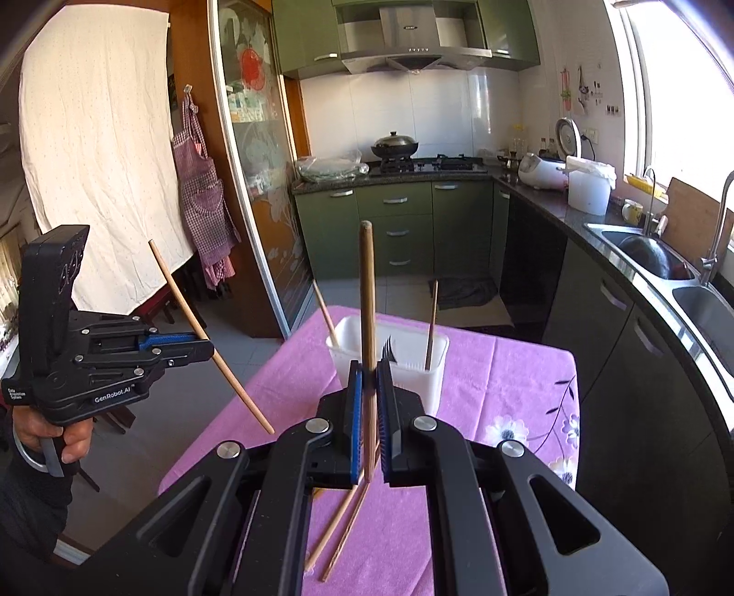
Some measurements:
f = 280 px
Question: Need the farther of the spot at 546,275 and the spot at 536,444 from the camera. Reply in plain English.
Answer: From the camera's viewpoint, the farther of the spot at 546,275 and the spot at 536,444 is the spot at 546,275.

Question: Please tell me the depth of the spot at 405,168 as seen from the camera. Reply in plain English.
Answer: From the viewpoint of this photo, the spot at 405,168 is 6 ft away.

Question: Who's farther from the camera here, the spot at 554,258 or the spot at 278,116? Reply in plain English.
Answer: Between the spot at 554,258 and the spot at 278,116, the object deeper in the scene is the spot at 278,116.

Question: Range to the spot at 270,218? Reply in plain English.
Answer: The spot at 270,218 lies at roughly 5 ft from the camera.

